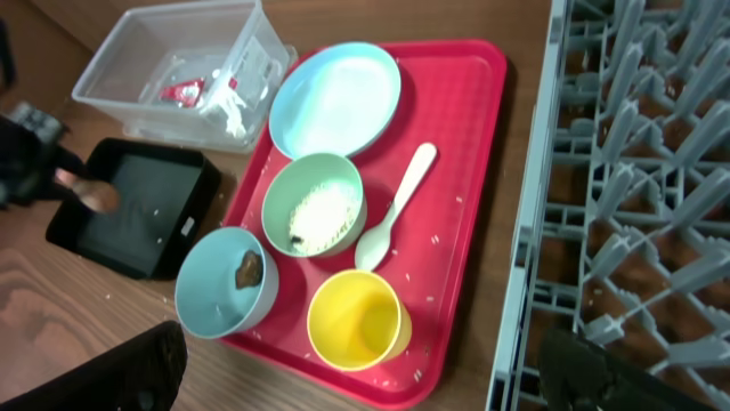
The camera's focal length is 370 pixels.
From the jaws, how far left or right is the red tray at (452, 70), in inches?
4in right.
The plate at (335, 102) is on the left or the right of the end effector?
Left.
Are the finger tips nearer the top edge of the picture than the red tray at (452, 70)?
No.
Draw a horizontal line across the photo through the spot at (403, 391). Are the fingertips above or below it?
Above.
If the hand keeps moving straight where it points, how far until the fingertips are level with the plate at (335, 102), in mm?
About 432mm.
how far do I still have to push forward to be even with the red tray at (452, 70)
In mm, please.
About 402mm.
